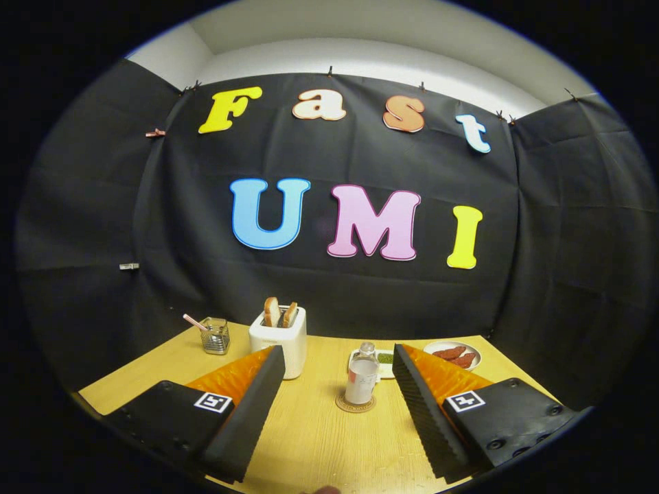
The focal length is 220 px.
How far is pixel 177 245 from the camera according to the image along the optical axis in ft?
2.648

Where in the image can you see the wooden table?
(317,446)

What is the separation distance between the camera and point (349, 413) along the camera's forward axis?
0.352m

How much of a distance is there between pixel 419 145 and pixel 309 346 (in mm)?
1030

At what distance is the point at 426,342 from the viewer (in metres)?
0.707

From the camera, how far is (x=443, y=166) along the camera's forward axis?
0.857 meters

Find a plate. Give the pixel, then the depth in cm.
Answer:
(456,355), 55.0 cm

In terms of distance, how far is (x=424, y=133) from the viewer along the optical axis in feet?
2.796

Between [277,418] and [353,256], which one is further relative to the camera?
[353,256]

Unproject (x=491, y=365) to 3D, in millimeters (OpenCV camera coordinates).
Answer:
(520, 438, 485)

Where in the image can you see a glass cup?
[215,335]

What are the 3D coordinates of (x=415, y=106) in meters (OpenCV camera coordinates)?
(0.411, -0.818, 0.847)

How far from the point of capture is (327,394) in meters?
0.421

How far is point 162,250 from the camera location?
0.803 metres

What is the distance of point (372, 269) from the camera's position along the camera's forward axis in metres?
0.843

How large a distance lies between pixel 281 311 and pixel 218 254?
39.4 centimetres

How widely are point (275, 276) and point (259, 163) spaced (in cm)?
52.2

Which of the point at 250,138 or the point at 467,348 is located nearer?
the point at 467,348

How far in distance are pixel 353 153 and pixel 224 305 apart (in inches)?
34.61

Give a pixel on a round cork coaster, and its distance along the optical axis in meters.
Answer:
(354, 407), 0.367 meters

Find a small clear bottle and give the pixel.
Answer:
[362,376]

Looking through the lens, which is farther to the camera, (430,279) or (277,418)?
(430,279)

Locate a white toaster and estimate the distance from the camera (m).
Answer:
(280, 337), 0.454 m
